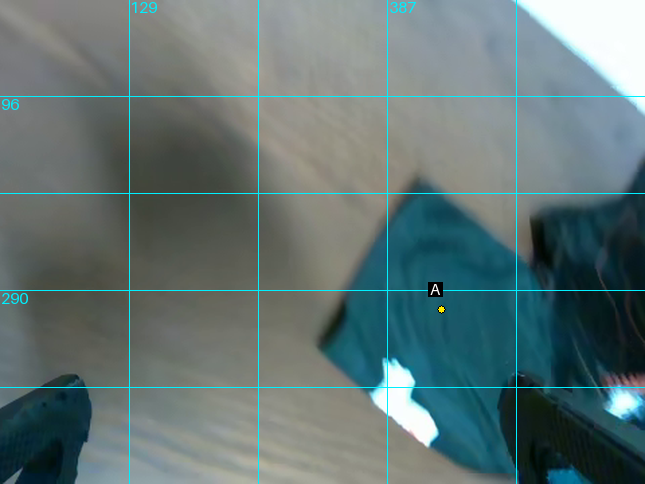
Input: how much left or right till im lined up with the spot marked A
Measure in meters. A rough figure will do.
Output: right: 0.11 m
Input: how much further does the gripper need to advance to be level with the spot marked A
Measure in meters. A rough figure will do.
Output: about 0.20 m
